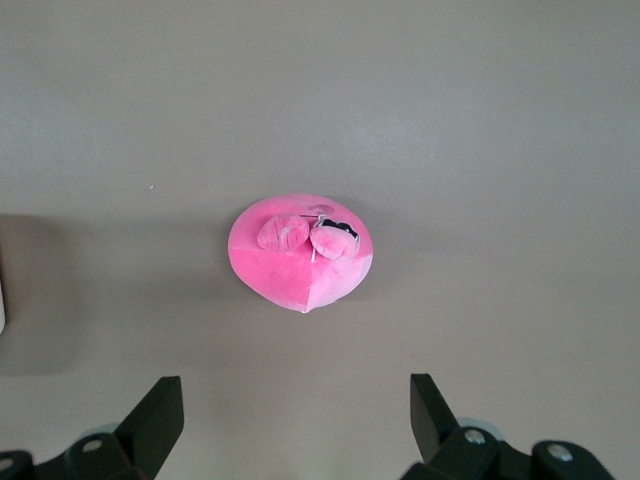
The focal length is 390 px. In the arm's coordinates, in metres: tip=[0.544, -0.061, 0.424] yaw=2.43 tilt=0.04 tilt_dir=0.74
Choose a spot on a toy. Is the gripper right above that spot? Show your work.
Toy: at (301, 249)
Going straight down, the gripper lands at: (311, 258)
Error right in the picture ≈ -0.011 m
Error up in the picture ≈ 0.011 m
Picture right, in the arm's axes = (cos(yaw), sin(yaw)) = (cos(2.43), sin(2.43)) = (-0.757, 0.653)
Picture up, in the arm's axes = (-sin(yaw), cos(yaw)) = (-0.653, -0.757)
Move = error right × picture right + error up × picture up = -0.011 × (-0.757, 0.653) + 0.011 × (-0.653, -0.757) = (0.001, -0.016) m
New position = tip + move = (0.544, -0.061) + (0.001, -0.016) = (0.545, -0.077) m
Length of the move = √(0.001² + (-0.016)²) = 0.016 m
Lined up (within 0.02 m)? 0.016 < 0.02, so yes
